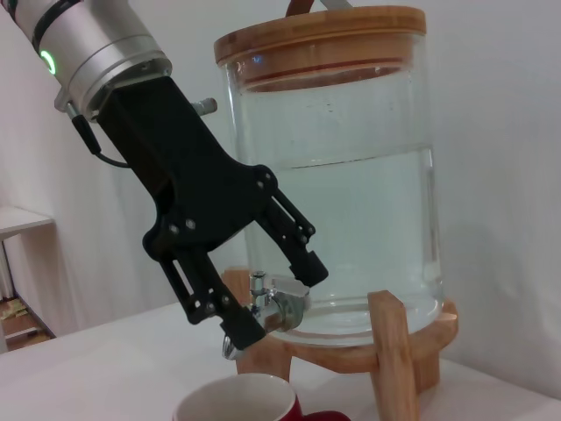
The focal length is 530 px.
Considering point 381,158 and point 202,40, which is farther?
point 202,40

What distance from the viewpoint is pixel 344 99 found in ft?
1.128

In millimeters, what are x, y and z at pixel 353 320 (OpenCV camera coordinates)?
(46, 74, 367)

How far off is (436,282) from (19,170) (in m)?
2.382

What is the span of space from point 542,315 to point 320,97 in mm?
286

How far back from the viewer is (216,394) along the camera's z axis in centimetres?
37.7

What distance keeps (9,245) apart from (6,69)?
1.342 meters

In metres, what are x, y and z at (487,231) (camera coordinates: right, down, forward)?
(0.186, 0.016, 0.494)

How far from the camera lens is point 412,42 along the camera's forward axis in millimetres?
357

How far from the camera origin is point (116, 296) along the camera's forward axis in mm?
1538

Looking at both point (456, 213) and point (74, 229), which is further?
point (74, 229)

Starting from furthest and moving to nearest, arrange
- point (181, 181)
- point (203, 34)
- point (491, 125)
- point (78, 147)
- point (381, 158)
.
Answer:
point (78, 147) > point (203, 34) > point (491, 125) > point (381, 158) > point (181, 181)

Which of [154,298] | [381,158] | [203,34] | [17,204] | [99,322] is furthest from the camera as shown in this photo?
[17,204]

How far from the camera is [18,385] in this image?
64.2cm

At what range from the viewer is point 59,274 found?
2.132 meters

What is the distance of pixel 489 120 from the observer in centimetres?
47.1

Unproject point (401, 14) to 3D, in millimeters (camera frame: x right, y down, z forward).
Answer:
(72, -124, 335)

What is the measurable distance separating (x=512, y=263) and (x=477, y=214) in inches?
2.12

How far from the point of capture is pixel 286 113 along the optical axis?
1.160 feet

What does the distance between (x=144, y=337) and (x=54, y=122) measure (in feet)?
3.887

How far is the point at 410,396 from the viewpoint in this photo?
1.112ft

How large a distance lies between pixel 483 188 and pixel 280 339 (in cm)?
23.6

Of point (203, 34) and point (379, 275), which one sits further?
point (203, 34)
